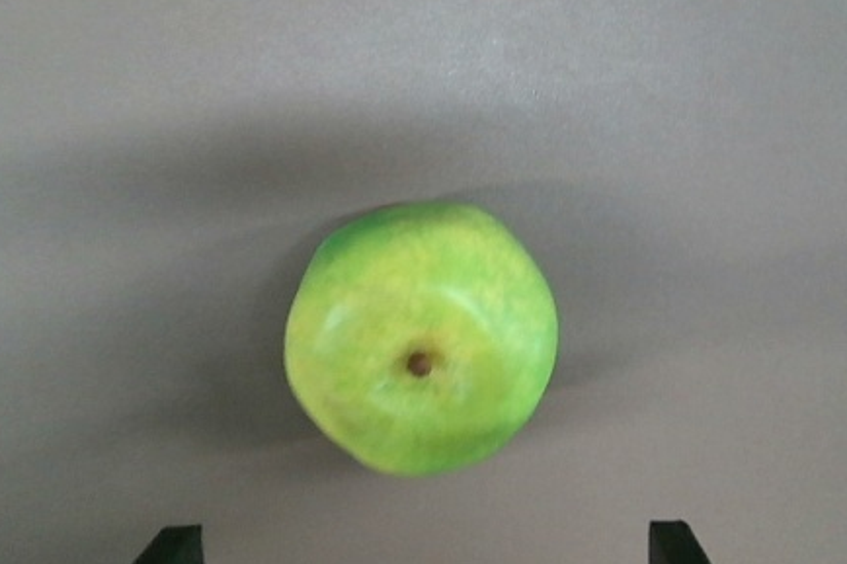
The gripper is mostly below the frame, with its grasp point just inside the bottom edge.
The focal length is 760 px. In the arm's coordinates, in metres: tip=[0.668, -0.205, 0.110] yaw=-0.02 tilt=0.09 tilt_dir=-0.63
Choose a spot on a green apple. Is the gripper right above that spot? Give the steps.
Green apple: at (422, 326)
Where the gripper would land: (423, 443)
Offset right in the picture ≈ 0.001 m
Offset up in the picture ≈ 0.034 m
Picture right, in the arm's axes = (cos(yaw), sin(yaw)) = (cos(-0.02), sin(-0.02)) = (1.000, -0.020)
Picture up, in the arm's axes = (-sin(yaw), cos(yaw)) = (0.020, 1.000)
Move = offset right · picture right + offset up · picture up = 0.001 · (1.000, -0.020) + 0.034 · (0.020, 1.000) = (0.002, 0.034) m
New position = tip + move = (0.668, -0.205) + (0.002, 0.034) = (0.670, -0.171) m
Length of the move = √(0.002² + 0.034²) = 0.034 m
Lined up (within 0.02 m)? 0.034 ≥ 0.02, so no
